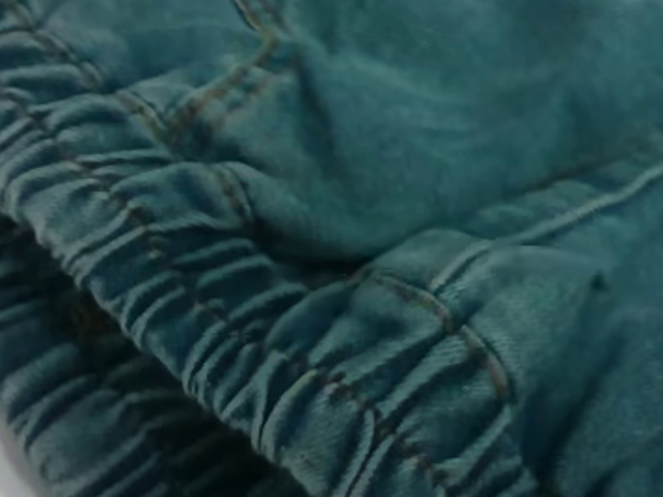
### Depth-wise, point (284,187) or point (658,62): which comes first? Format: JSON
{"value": "point (284,187)"}

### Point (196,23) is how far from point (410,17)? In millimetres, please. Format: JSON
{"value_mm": 60}

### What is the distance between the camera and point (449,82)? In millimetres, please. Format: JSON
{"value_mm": 268}

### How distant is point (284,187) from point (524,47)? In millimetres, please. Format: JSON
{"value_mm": 98}

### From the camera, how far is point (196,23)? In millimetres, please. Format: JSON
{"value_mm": 249}

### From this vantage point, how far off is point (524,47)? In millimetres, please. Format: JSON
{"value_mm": 286}

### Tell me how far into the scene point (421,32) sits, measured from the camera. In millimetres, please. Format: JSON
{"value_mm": 280}

